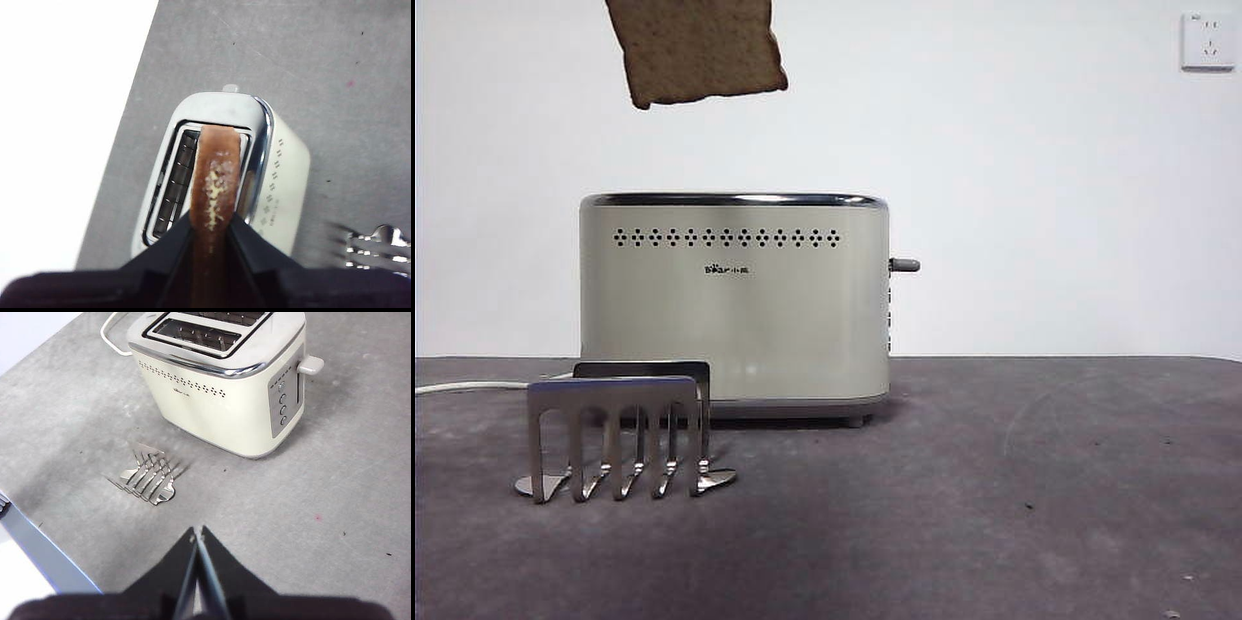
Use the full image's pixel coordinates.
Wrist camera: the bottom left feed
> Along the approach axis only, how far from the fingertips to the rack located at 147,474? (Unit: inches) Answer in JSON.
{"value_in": 15.2}
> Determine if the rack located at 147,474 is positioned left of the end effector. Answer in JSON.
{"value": true}
